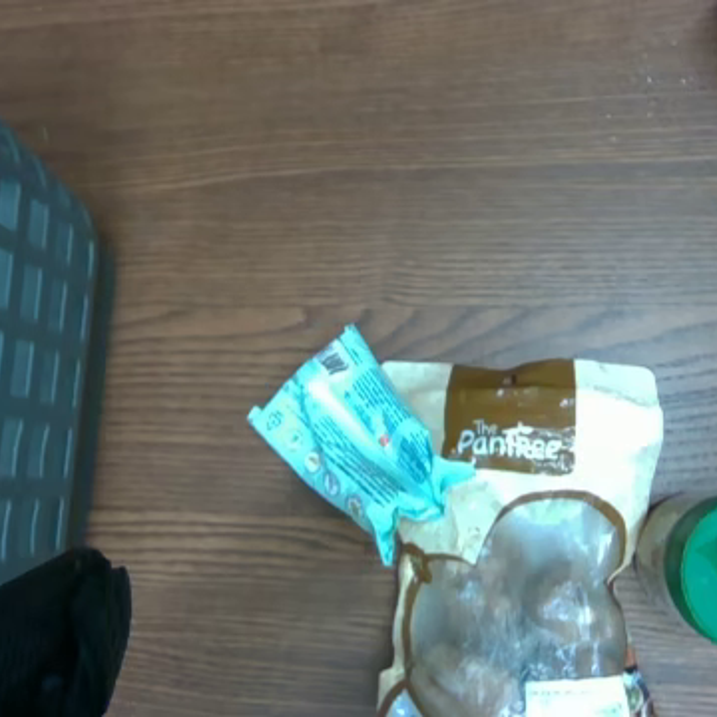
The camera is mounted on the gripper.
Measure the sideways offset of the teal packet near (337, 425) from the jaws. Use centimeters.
Left 4.5 cm.
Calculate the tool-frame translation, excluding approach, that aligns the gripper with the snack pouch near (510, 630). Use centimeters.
Right 4.1 cm, then down 18.3 cm.
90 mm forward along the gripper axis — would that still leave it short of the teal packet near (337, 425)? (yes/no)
Yes.
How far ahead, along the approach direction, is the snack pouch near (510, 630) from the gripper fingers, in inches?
6.0 in.
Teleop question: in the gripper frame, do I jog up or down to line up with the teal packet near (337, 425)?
Down.
